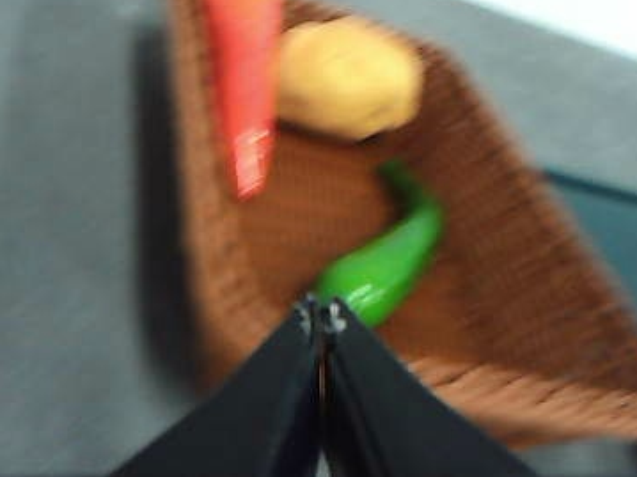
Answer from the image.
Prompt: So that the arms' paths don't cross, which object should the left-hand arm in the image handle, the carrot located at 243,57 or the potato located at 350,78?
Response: the carrot

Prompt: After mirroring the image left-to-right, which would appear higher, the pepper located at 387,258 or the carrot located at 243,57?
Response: the carrot

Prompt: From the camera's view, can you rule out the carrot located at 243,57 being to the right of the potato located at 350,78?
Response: yes

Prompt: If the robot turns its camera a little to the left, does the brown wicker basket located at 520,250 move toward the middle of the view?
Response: no

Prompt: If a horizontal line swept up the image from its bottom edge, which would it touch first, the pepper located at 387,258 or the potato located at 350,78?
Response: the pepper

